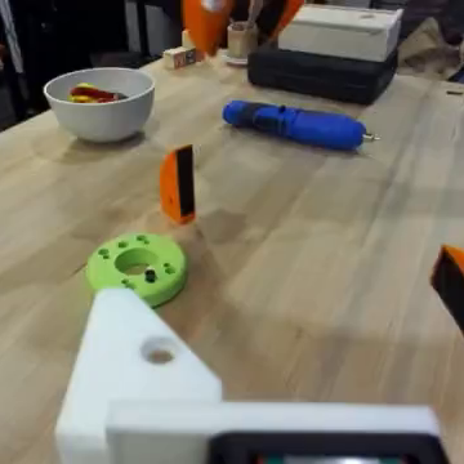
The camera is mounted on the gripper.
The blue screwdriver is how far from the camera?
61.8 cm
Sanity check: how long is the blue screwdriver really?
22.1 cm
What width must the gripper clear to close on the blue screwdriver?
4.4 cm
